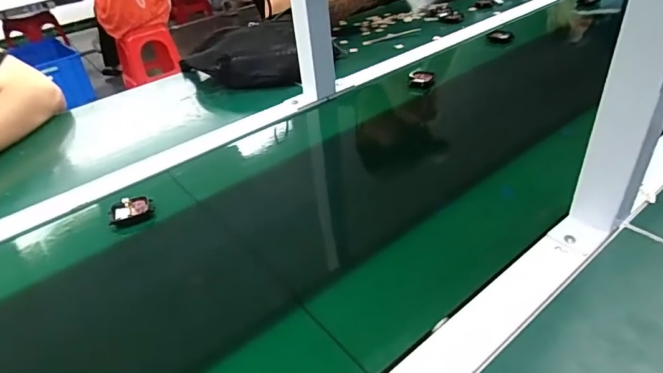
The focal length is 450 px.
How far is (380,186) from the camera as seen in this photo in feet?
4.607

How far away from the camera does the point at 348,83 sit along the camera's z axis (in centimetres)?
75.9

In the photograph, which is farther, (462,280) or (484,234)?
(484,234)

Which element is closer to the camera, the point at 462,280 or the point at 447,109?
the point at 462,280

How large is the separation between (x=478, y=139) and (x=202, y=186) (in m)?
0.842

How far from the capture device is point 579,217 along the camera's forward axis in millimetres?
420

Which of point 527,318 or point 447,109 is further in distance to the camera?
point 447,109

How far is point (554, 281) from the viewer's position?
0.376m

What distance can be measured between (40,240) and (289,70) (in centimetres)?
45.4

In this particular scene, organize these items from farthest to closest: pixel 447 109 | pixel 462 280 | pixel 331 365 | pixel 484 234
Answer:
pixel 447 109 > pixel 484 234 > pixel 462 280 > pixel 331 365

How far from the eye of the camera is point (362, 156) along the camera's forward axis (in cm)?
139.2

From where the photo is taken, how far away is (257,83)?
0.794m

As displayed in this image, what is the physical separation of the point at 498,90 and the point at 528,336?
0.894 metres

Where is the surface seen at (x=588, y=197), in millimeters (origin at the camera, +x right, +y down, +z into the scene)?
(237, 10, 410)

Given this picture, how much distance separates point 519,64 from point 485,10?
149 mm

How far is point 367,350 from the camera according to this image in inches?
13.87

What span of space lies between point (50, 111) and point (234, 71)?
32.4 cm

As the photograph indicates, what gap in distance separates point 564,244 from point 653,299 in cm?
7.7

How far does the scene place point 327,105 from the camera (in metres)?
0.734

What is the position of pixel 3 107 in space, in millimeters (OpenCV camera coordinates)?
(-511, -123, 693)

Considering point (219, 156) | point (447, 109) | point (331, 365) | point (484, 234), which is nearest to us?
point (331, 365)

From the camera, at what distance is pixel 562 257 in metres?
0.398

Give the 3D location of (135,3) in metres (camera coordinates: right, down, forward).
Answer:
(-1.077, -1.005, 2.445)
